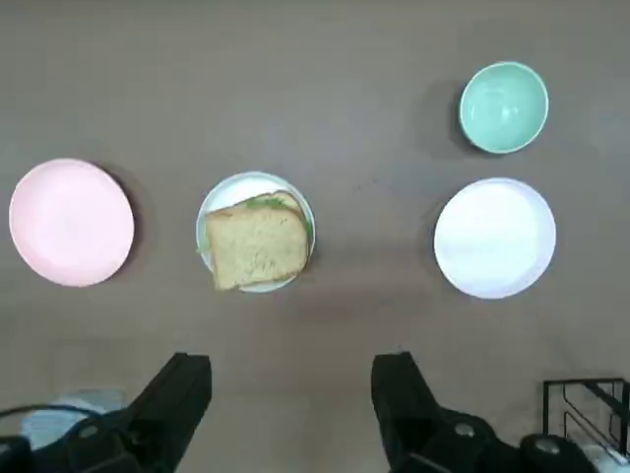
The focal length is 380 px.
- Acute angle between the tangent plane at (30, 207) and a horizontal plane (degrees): 35
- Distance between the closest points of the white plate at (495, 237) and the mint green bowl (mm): 38
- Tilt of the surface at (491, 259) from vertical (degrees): 89
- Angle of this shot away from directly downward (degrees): 8
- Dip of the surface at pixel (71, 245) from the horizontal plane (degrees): 2
